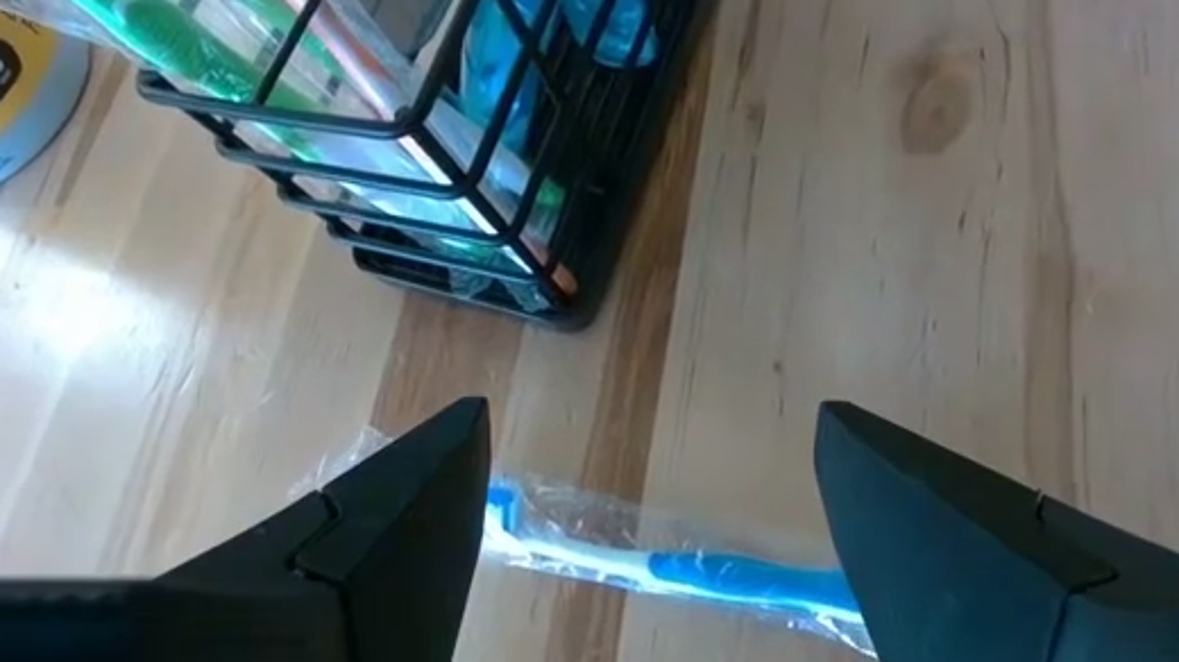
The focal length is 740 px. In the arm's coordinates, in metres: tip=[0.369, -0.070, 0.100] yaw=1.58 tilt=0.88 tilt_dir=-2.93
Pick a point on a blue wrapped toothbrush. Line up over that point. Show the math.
Blue wrapped toothbrush: at (692, 570)
Spot straight below the gripper: (703, 551)
Gap right in the image ≈ -0.003 m
Gap up in the image ≈ -0.005 m
Image right, in the arm's axes = (cos(yaw), sin(yaw)) = (cos(1.58), sin(1.58)) = (-0.009, 1.000)
Image up, in the arm's axes = (-sin(yaw), cos(yaw)) = (-1.000, -0.009)
Move = gap right × image right + gap up × image up = -0.003 × (-0.009, 1.000) + (-0.005) × (-1.000, -0.009) = (0.005, -0.003) m
New position = tip + move = (0.369, -0.070) + (0.005, -0.003) = (0.374, -0.073) m
Length of the move = √(0.005² + (-0.003)²) = 0.006 m
Lined up already (within 0.02 m)? 0.006 < 0.02, so yes
